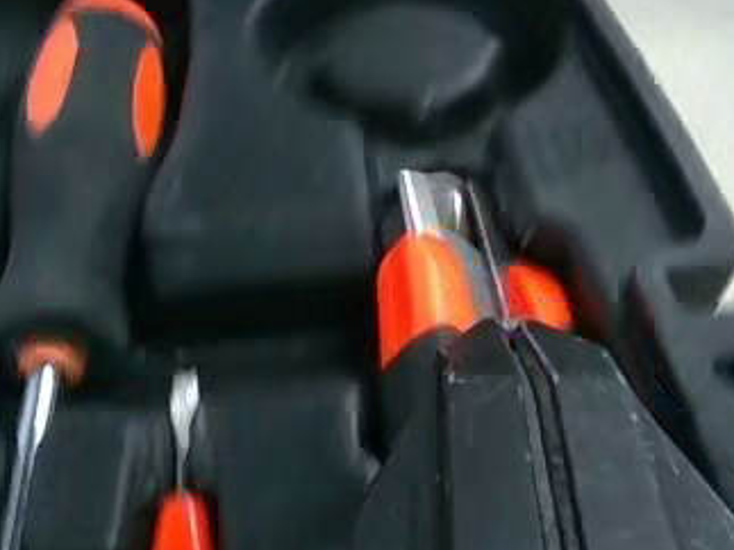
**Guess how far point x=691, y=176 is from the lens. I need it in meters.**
0.131 m

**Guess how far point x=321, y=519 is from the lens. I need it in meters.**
0.105 m

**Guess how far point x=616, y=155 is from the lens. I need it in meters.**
0.142 m

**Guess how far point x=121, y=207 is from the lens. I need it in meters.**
0.140 m

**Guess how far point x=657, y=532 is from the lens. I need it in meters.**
0.061 m

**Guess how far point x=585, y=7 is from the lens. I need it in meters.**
0.160 m

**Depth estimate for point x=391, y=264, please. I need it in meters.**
0.123 m

